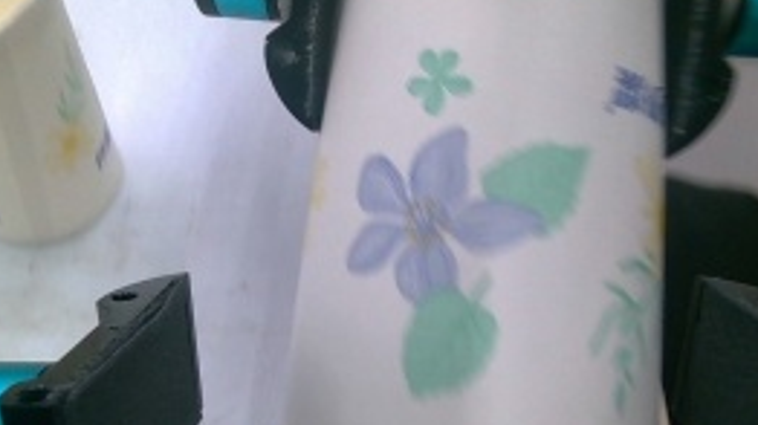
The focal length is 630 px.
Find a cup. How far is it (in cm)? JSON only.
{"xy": [478, 273], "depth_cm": 8.2}
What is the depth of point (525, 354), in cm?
8.1
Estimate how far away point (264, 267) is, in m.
0.209
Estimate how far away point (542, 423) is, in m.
0.081
